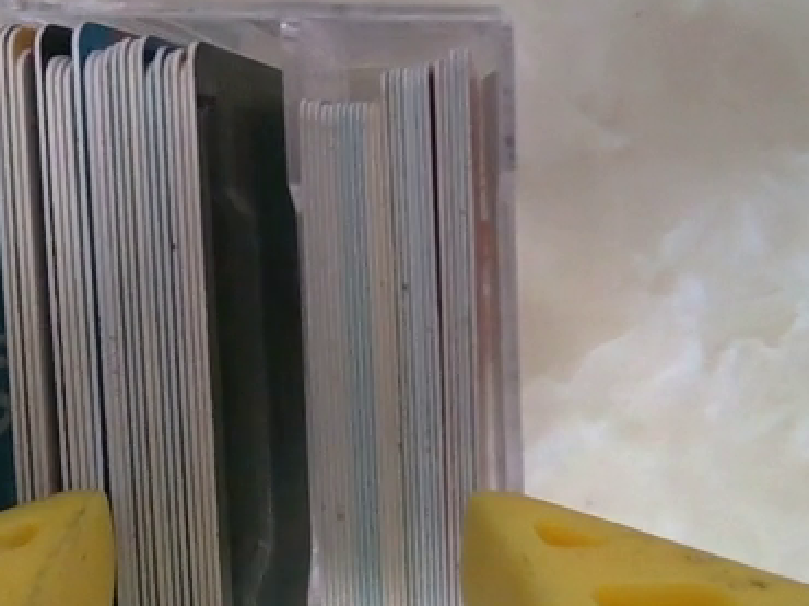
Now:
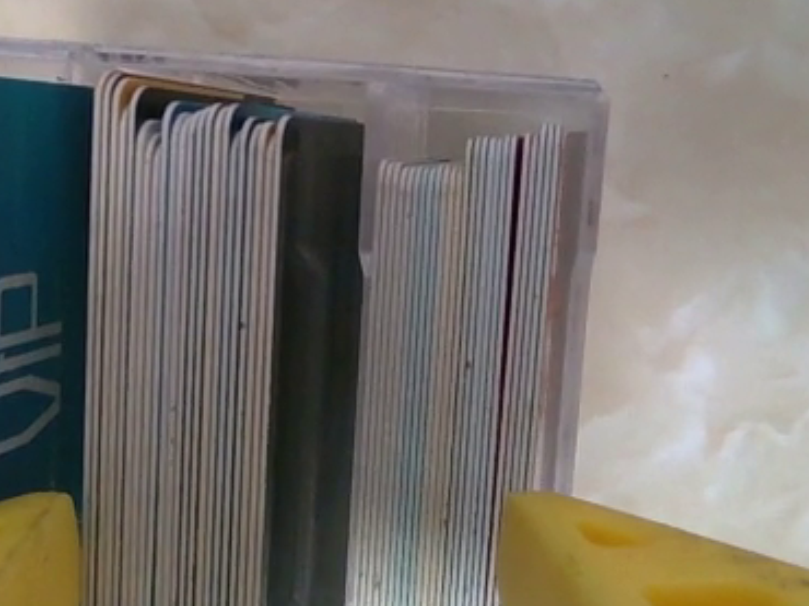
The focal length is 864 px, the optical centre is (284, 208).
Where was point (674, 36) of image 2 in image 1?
out of view
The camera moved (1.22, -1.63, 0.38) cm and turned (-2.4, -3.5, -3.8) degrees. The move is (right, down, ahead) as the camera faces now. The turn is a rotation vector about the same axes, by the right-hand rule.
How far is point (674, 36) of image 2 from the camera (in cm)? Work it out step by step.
Match in image 1: out of view, so can't triangulate
Depth by eye: about 16.5 cm
